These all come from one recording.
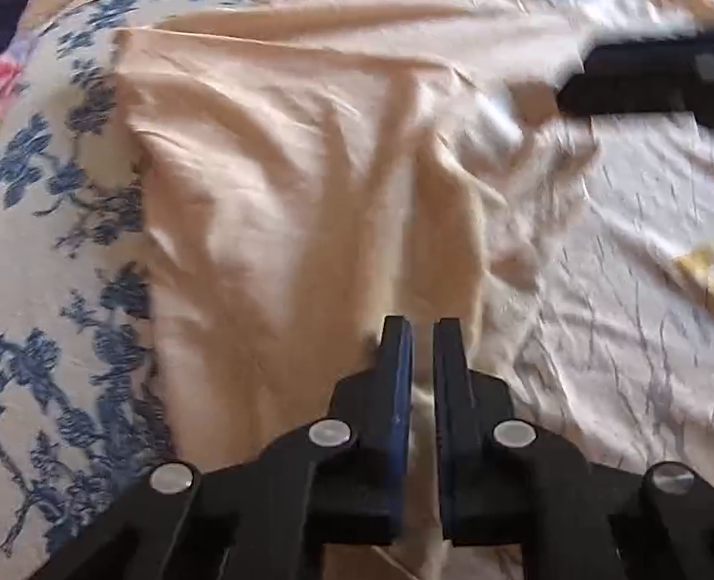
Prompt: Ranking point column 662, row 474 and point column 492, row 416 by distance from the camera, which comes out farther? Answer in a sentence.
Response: When point column 662, row 474 and point column 492, row 416 are compared by camera distance, the farther is point column 492, row 416.

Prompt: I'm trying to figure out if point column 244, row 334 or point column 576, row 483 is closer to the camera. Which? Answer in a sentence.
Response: Of point column 244, row 334 and point column 576, row 483, the one in front from the camera's view is point column 576, row 483.

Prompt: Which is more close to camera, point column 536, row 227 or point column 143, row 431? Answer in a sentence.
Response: Between point column 536, row 227 and point column 143, row 431, the lens is nearest to point column 143, row 431.

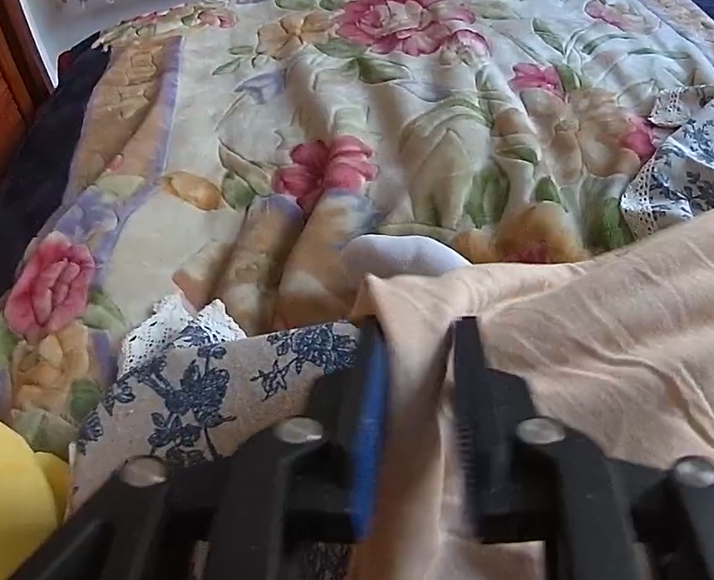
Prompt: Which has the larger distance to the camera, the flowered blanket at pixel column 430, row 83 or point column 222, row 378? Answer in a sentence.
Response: Between the flowered blanket at pixel column 430, row 83 and point column 222, row 378, the more distant from the lens is the flowered blanket at pixel column 430, row 83.

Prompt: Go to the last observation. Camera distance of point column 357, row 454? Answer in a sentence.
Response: Relative to the camera, point column 357, row 454 sits at a depth of 7.7 cm.

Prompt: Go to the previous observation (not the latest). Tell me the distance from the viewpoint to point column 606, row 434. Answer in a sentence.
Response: From where the picture was taken, point column 606, row 434 is about 13.2 cm away.

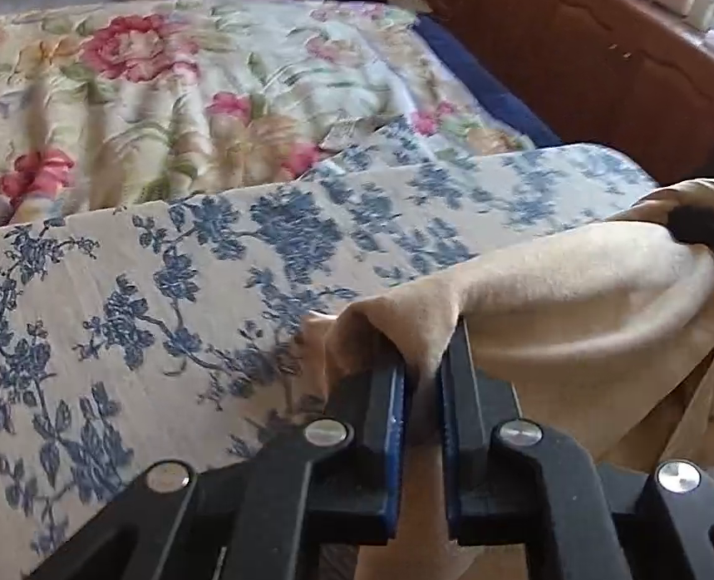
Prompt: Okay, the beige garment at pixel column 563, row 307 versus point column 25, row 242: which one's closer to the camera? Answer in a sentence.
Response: Comparing the beige garment at pixel column 563, row 307 and point column 25, row 242, the smaller distance from the camera belongs to the beige garment at pixel column 563, row 307.

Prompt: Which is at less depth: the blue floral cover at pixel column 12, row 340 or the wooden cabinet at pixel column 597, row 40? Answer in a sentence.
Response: The nearer to the camera, of the blue floral cover at pixel column 12, row 340 and the wooden cabinet at pixel column 597, row 40, is the blue floral cover.

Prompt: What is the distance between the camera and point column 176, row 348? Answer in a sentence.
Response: The camera is separated from point column 176, row 348 by 23.9 cm.

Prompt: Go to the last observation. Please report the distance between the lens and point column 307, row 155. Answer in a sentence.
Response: From where the picture was taken, point column 307, row 155 is about 76.6 cm away.

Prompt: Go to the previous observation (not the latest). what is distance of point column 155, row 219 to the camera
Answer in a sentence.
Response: The z-distance from the camera to point column 155, row 219 is 53.0 cm.

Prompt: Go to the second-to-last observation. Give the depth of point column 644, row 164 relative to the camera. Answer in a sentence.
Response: The depth of point column 644, row 164 is 54.2 cm.

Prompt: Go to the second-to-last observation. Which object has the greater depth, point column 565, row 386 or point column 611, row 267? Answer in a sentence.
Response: Ranking point column 565, row 386 and point column 611, row 267 by depth, the farther comes out as point column 611, row 267.

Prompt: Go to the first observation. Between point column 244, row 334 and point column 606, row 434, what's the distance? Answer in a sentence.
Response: The straight-line distance between point column 244, row 334 and point column 606, row 434 is 10.6 cm.

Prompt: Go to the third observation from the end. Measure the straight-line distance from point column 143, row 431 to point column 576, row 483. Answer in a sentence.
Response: The 3D distance between point column 143, row 431 and point column 576, row 483 comes to 11.2 cm.

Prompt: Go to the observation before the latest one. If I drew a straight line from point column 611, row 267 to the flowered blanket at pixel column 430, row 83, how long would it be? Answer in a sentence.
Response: Measured in 3D, the distance from point column 611, row 267 to the flowered blanket at pixel column 430, row 83 is 62.4 cm.

